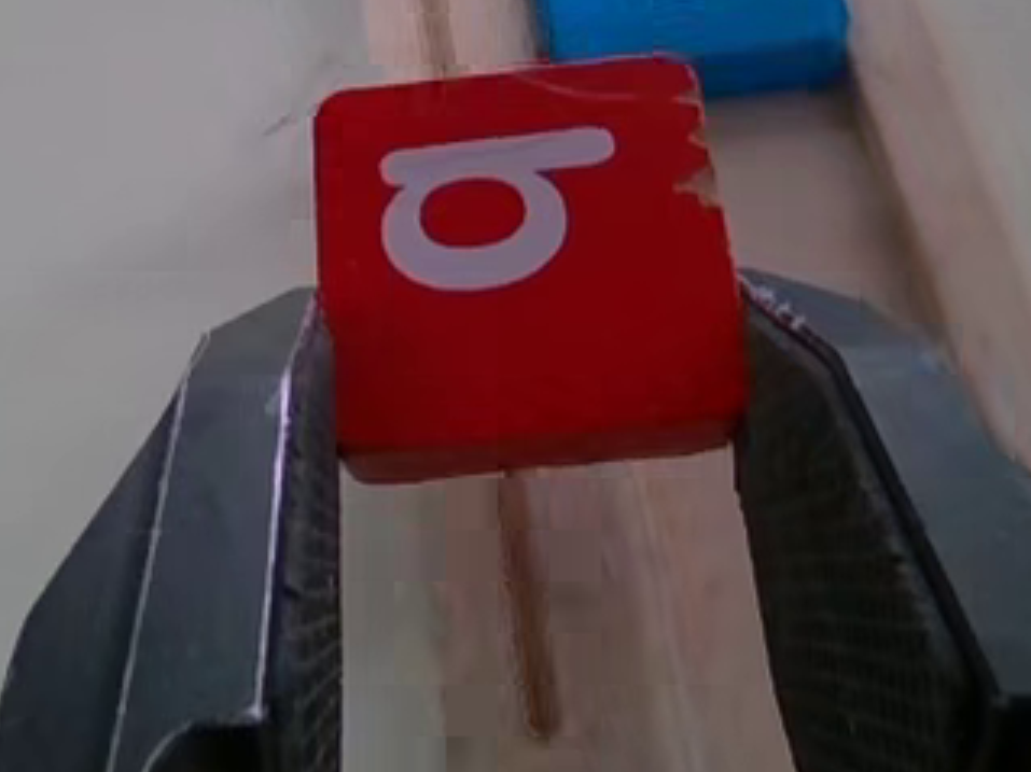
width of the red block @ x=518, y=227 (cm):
3.0
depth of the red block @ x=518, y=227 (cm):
9.8
